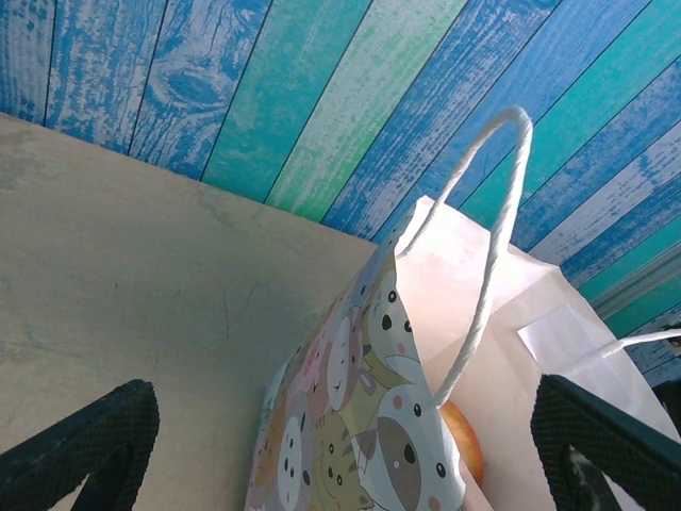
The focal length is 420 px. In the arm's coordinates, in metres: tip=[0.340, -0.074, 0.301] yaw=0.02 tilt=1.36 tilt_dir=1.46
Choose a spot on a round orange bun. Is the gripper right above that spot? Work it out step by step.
Round orange bun: pixel (462, 431)
Where the gripper would land: below the picture
Gap right in the picture ≈ 0.163 m
Gap up in the picture ≈ 0.084 m
Picture right, in the arm's axes = (cos(yaw), sin(yaw)) = (cos(0.02), sin(0.02)) = (1.000, 0.020)
Picture up, in the arm's axes = (-sin(yaw), cos(yaw)) = (-0.020, 1.000)
Move = gap right × picture right + gap up × picture up = 0.163 × (1.000, 0.020) + 0.084 × (-0.020, 1.000) = (0.161, 0.087) m
Target = tip + move = (0.340, -0.074) + (0.161, 0.087) = (0.501, 0.013) m
Length of the move = √(0.161² + 0.087²) = 0.183 m
Lined up (within 0.02 m)? 0.183 ≥ 0.02, so no
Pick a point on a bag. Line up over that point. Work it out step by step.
Bag: pixel (355, 437)
Where the gripper would land: below the picture
Gap right in the picture ≈ 0.051 m
Gap up in the picture ≈ 0.036 m
Picture right, in the arm's axes = (cos(yaw), sin(yaw)) = (cos(0.02), sin(0.02)) = (1.000, 0.020)
Picture up, in the arm's axes = (-sin(yaw), cos(yaw)) = (-0.020, 1.000)
Move = gap right × picture right + gap up × picture up = 0.051 × (1.000, 0.020) + 0.036 × (-0.020, 1.000) = (0.050, 0.037) m
Target = tip + move = (0.340, -0.074) + (0.050, 0.037) = (0.390, -0.037) m
Length of the move = √(0.050² + 0.037²) = 0.062 m
Lined up to begin with (within 0.02 m)? 0.062 ≥ 0.02, so no
